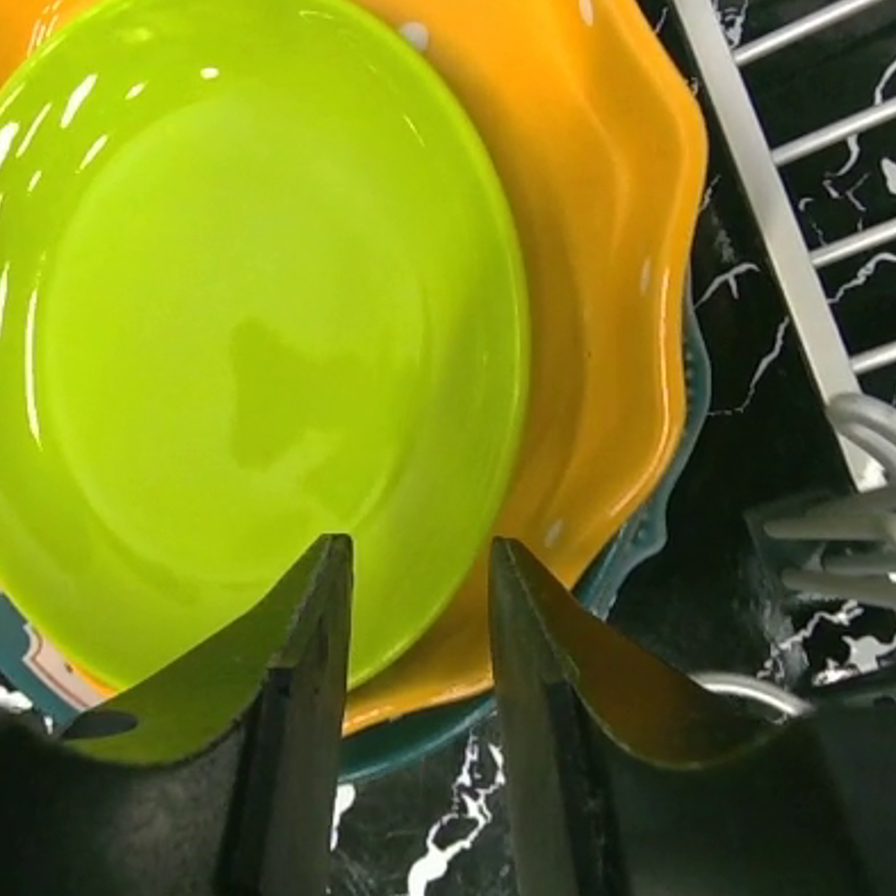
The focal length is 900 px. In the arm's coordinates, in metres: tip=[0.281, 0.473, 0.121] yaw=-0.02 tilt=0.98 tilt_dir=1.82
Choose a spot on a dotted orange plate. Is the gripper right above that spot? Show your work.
Dotted orange plate: at (603, 183)
Spot straight below the gripper: (443, 555)
Gap right in the image ≈ 0.030 m
Gap up in the image ≈ 0.066 m
Image right, in the arm's axes = (cos(yaw), sin(yaw)) = (cos(-0.02), sin(-0.02)) = (1.000, -0.020)
Image up, in the arm's axes = (-sin(yaw), cos(yaw)) = (0.020, 1.000)
Move = gap right · image right + gap up · image up = 0.030 · (1.000, -0.020) + 0.066 · (0.020, 1.000) = (0.031, 0.065) m
Target = tip + move = (0.281, 0.473) + (0.031, 0.065) = (0.312, 0.538) m
Length of the move = √(0.031² + 0.065²) = 0.072 m
Lined up (within 0.02 m)? 0.072 ≥ 0.02, so no
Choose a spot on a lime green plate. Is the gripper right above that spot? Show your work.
Lime green plate: at (213, 320)
Spot straight below the gripper: (443, 555)
Gap right in the image ≈ -0.057 m
Gap up in the image ≈ 0.049 m
Image right, in the arm's axes = (cos(yaw), sin(yaw)) = (cos(-0.02), sin(-0.02)) = (1.000, -0.020)
Image up, in the arm's axes = (-sin(yaw), cos(yaw)) = (0.020, 1.000)
Move = gap right · image right + gap up · image up = -0.057 · (1.000, -0.020) + 0.049 · (0.020, 1.000) = (-0.056, 0.050) m
Target = tip + move = (0.281, 0.473) + (-0.056, 0.050) = (0.225, 0.523) m
Length of the move = √((-0.056)² + 0.050²) = 0.075 m
Lined up (within 0.02 m)? 0.075 ≥ 0.02, so no
